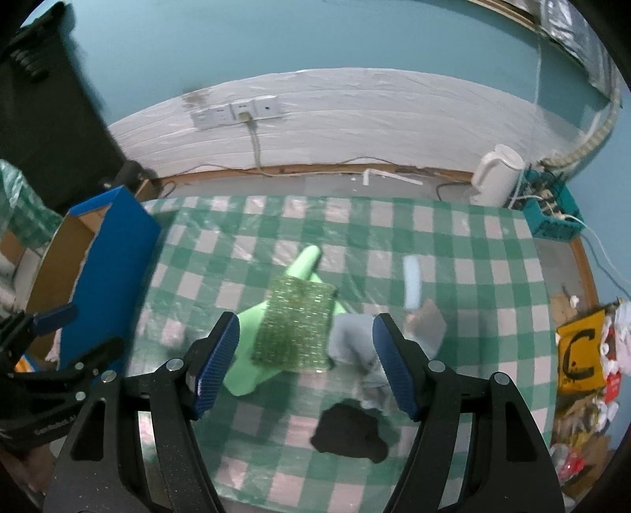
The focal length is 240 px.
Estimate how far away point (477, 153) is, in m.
0.682
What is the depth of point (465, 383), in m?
0.065
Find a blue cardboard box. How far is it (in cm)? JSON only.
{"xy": [97, 257], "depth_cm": 22.5}
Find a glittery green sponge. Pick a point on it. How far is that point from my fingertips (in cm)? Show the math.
Where the fingertips would meet: at (307, 323), depth ~ 12.9 cm
Glittery green sponge: at (292, 337), depth ~ 24.6 cm
Ahead = object depth - fingertip depth = 24.6 - 12.9 = 11.7 cm
Right of the fingertips ~ -1.5 cm
Down from the fingertips ~ 4.9 cm
Straight-line distance = sqrt(ahead**2 + right**2 + down**2) = sqrt(11.7**2 + (-1.5)**2 + 4.9**2) = 12.8 cm
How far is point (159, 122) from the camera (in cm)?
73.6
